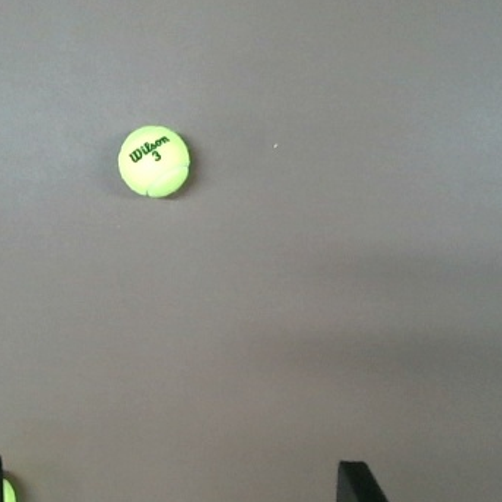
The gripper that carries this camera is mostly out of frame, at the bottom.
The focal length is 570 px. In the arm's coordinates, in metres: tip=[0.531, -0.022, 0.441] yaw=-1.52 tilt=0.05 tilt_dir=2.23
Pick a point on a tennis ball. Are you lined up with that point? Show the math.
Tennis ball: pixel (154, 154)
Where the gripper would land: (216, 287)
Offset right in the image: about -0.053 m
Offset up in the image: about 0.134 m
Image right, in the arm's axes = (cos(yaw), sin(yaw)) = (cos(-1.52), sin(-1.52)) = (0.051, -0.999)
Image up, in the arm's axes = (-sin(yaw), cos(yaw)) = (0.999, 0.051)
Move = offset right * image right + offset up * image up = -0.053 * (0.051, -0.999) + 0.134 * (0.999, 0.051) = (0.131, 0.060) m
Goal = tip + move = (0.531, -0.022) + (0.131, 0.060) = (0.662, 0.038) m
Distance to move = sqrt(0.131^2 + 0.060^2) = 0.144 m
Lined up (within 0.02 m)? 0.144 >= 0.02, so no
